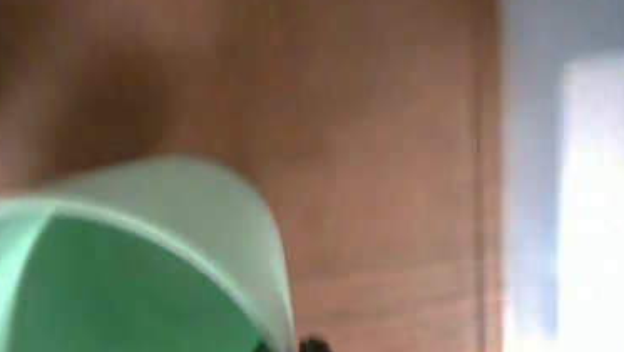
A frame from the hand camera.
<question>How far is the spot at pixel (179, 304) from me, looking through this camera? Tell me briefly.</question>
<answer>The camera is 178 mm from the spot at pixel (179, 304).</answer>
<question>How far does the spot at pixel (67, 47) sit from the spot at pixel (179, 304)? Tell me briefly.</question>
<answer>I get 95 mm.</answer>
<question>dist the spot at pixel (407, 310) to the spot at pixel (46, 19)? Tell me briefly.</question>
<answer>Approximately 171 mm.</answer>
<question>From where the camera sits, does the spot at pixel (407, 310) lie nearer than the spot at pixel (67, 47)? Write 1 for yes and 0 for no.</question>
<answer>0</answer>
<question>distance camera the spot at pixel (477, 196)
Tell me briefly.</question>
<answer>Roughly 208 mm.</answer>
